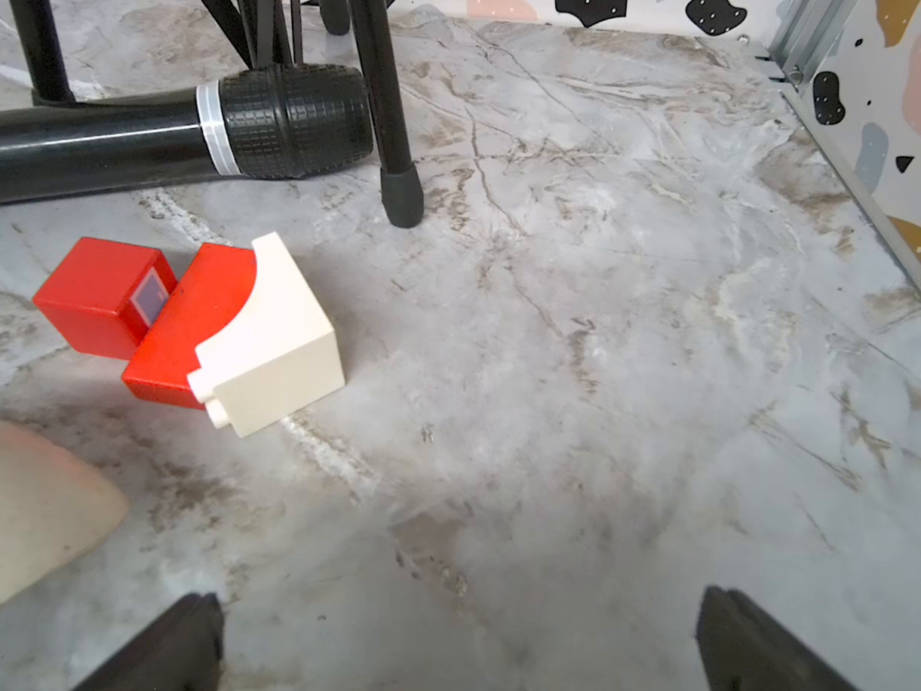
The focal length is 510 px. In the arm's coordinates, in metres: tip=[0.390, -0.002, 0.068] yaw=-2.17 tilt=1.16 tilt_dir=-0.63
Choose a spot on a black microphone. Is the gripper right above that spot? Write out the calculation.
Black microphone: pixel (277, 121)
Spot straight below the gripper: (452, 664)
Offset right in the image ≈ -0.081 m
Offset up in the image ≈ 0.174 m
Image right, in the arm's axes = (cos(yaw), sin(yaw)) = (cos(-2.17), sin(-2.17)) = (-0.564, -0.826)
Image up, in the arm's axes = (-sin(yaw), cos(yaw)) = (0.826, -0.564)
Move = offset right · image right + offset up · image up = -0.081 · (-0.564, -0.826) + 0.174 · (0.826, -0.564) = (0.189, -0.031) m
New position = tip + move = (0.390, -0.002) + (0.189, -0.031) = (0.579, -0.033) m
Length of the move = √(0.189² + (-0.031)²) = 0.192 m
Lined up (within 0.02 m)? 0.192 ≥ 0.02, so no
